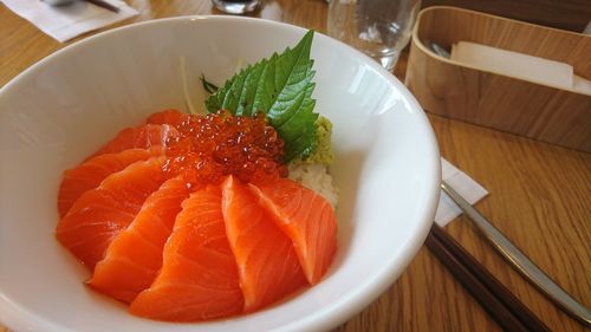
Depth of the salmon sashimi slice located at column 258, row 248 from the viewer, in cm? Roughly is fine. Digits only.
25

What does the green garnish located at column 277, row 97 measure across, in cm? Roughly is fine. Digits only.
5

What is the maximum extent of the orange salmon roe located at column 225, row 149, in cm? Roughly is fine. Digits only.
6

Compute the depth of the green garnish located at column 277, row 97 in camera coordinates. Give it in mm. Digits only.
304

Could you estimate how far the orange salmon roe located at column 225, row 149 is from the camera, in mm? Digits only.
280

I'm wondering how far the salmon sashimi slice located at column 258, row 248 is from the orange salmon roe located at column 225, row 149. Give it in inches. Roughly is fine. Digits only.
2

